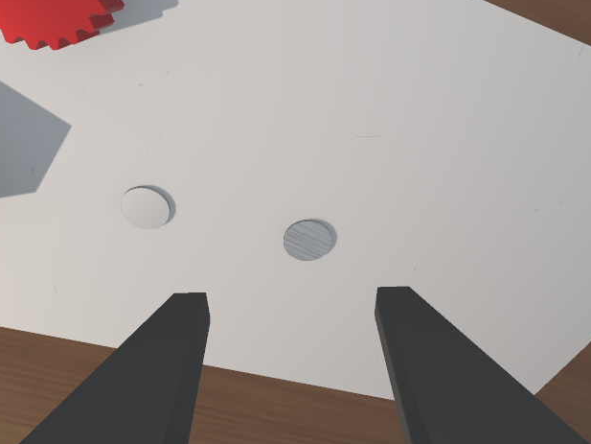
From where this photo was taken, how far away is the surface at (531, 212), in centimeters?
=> Roughly 18.4 cm from the viewpoint.
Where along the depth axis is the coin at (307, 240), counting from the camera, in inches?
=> Looks like 7.3 in.
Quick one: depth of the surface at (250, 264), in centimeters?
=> Around 19.6 cm.
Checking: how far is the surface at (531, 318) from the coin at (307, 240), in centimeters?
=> It comes to 13.6 cm.
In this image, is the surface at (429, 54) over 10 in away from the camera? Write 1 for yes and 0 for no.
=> 0
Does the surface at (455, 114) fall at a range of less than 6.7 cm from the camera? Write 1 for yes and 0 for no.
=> 0
